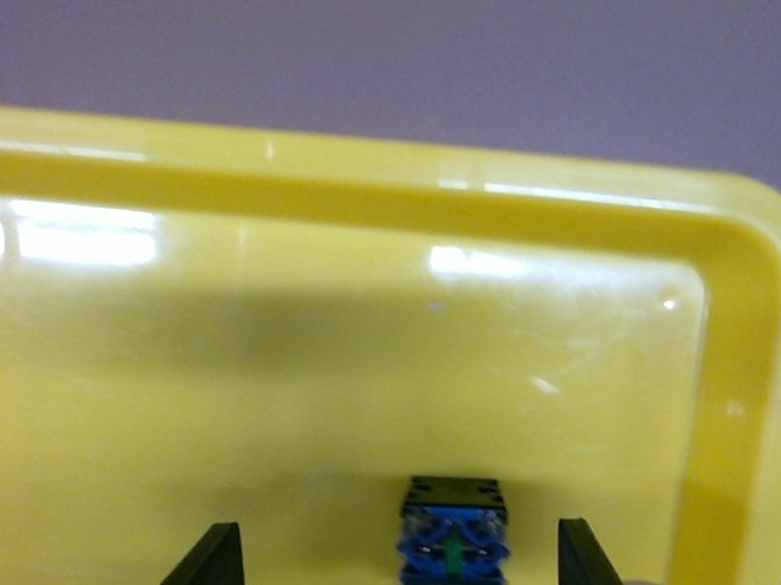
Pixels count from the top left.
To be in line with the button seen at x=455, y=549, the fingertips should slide 1.7 cm to the right.
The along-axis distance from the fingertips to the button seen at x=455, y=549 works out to 0.5 cm.
